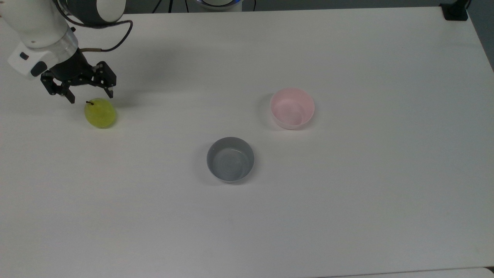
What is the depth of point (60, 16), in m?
0.639
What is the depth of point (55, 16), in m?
0.616
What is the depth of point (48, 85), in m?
0.765
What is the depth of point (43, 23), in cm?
59.5
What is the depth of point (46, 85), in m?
0.763
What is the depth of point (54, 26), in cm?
62.0
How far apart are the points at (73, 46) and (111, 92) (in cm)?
16.5
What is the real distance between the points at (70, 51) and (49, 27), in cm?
6.6
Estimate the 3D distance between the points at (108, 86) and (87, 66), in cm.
7.0
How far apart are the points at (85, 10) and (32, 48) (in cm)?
14.4
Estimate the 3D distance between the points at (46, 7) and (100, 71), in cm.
18.1
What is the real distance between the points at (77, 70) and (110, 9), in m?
0.189
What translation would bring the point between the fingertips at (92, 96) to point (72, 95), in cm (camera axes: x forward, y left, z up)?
-0.8, 4.4, 0.1
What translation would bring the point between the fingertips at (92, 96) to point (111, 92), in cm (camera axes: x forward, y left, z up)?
-1.7, -5.4, 0.9
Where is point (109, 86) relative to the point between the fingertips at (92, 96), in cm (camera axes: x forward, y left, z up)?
-3.5, -5.5, 1.9
